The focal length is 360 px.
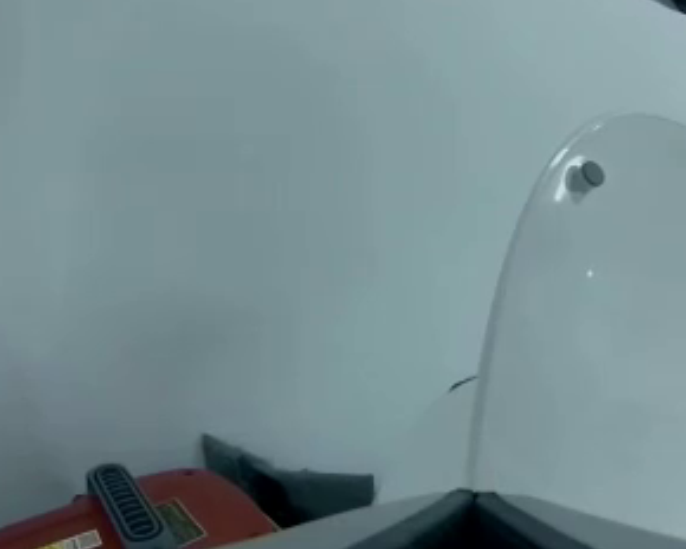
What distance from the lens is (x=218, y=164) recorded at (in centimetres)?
50.9

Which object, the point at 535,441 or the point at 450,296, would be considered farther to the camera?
the point at 450,296

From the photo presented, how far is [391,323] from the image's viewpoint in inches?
19.64

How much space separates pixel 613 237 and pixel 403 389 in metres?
0.392

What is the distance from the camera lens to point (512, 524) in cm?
7.0

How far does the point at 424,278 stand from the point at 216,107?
1.247 feet

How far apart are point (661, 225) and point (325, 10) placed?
0.542 metres

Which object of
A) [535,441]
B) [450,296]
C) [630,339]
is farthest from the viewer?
[450,296]

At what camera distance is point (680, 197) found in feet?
0.578

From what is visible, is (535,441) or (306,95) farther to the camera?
(306,95)

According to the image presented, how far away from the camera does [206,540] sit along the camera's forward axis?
0.823ft

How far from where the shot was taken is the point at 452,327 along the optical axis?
1.624 feet

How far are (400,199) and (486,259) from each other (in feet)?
0.493

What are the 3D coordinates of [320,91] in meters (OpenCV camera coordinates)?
(-0.041, -0.257, 0.501)

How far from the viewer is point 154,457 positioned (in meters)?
0.515

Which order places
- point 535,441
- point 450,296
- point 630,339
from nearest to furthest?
point 535,441 → point 630,339 → point 450,296

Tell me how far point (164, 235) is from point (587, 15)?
77.5cm

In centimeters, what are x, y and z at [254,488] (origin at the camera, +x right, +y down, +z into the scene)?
(-12.1, 25.3, 40.6)

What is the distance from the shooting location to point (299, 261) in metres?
0.504

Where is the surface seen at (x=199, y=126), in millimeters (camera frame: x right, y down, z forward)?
(-206, -205, 510)

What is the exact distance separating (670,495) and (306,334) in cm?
45.0

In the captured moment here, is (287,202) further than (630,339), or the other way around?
(287,202)

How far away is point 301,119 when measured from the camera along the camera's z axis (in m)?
0.503
